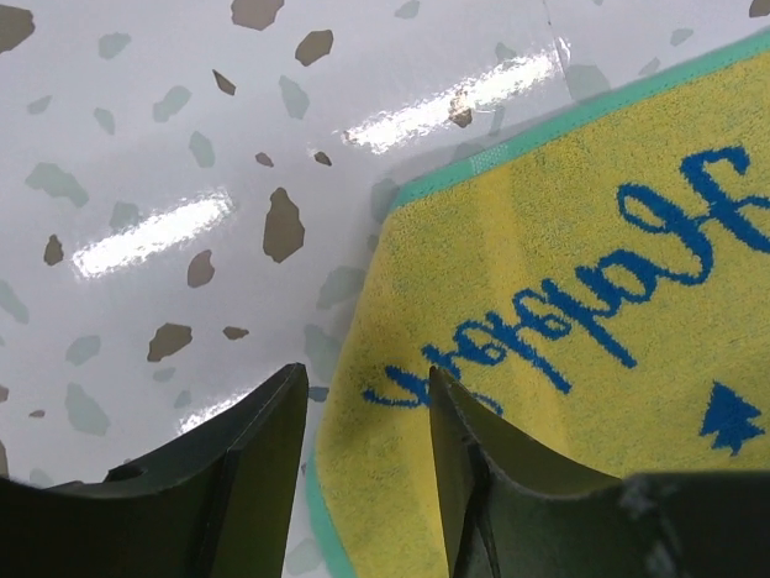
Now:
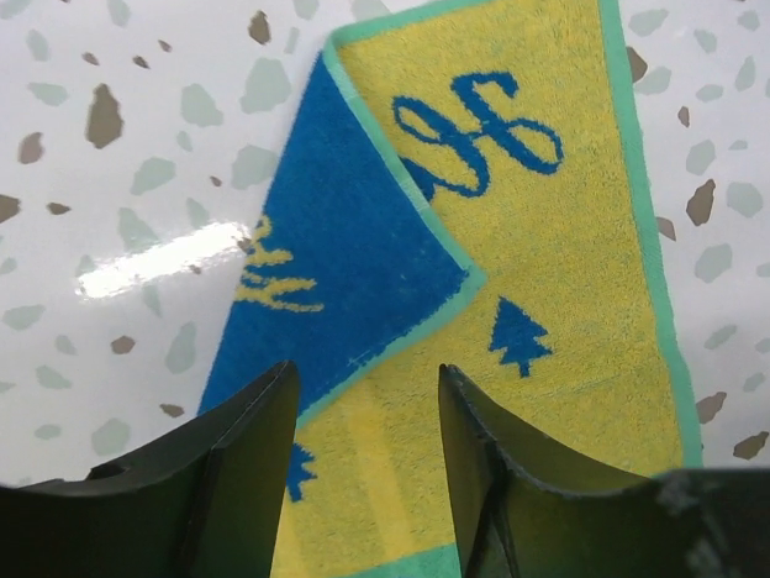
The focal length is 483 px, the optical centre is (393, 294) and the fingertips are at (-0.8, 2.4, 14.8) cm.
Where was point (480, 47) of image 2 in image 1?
[714, 121]
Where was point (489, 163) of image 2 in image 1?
[714, 248]
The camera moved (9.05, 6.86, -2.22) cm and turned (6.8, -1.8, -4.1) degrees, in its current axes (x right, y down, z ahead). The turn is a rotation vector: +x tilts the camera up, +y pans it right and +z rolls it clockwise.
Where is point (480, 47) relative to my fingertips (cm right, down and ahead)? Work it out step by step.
Match in image 1: (714, 121)
Lens distortion: small
Corrected for the turn = (714, 121) rotated by (-6.8, 1.8, 4.1) degrees = (735, 204)
Parallax in x = 735 - 480 = 255 px
Pixels from centre = 735 - 393 = 342 px
Depth = (focal length · move right - pixels from centre · move ahead) / parallax = (483 · 9.05 - 342 · (-2.22)) / 255 = (4371.15 - (-759.24)) / 255 = 5130.39 / 255 = 20.1 cm
Right of the camera = (x - centre x) · depth / focal length = (480 - 393) · 20.1 / 483 = 3.6 cm
Down from the camera = (y - centre y) · depth / focal length = (47 - 294) · 20.1 / 483 = -10.3 cm
From the fingertips = (right, down, depth) - fingertips = (3.6, -10.3, 20.1) - (-0.8, 2.4, 14.8) = (4.4, -12.7, 5.3) cm
Would the fingertips close on that exact spot? no
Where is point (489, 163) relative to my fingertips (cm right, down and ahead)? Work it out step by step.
Match in image 1: (714, 248)
Lens distortion: small
Corrected for the turn = (714, 248) rotated by (-6.8, 1.8, 4.1) degrees = (736, 329)
Parallax in x = 736 - 489 = 247 px
Pixels from centre = 736 - 393 = 343 px
Depth = (focal length · move right - pixels from centre · move ahead) / parallax = (483 · 9.05 - 343 · (-2.22)) / 247 = (4371.15 - (-761.46)) / 247 = 5132.61 / 247 = 20.8 cm
Right of the camera = (x - centre x) · depth / focal length = (489 - 393) · 20.8 / 483 = 4.1 cm
Down from the camera = (y - centre y) · depth / focal length = (163 - 294) · 20.8 / 483 = -5.6 cm
From the fingertips = (right, down, depth) - fingertips = (4.1, -5.6, 20.8) - (-0.8, 2.4, 14.8) = (4.9, -8.0, 6.0) cm
Would the fingertips close on that exact spot? no
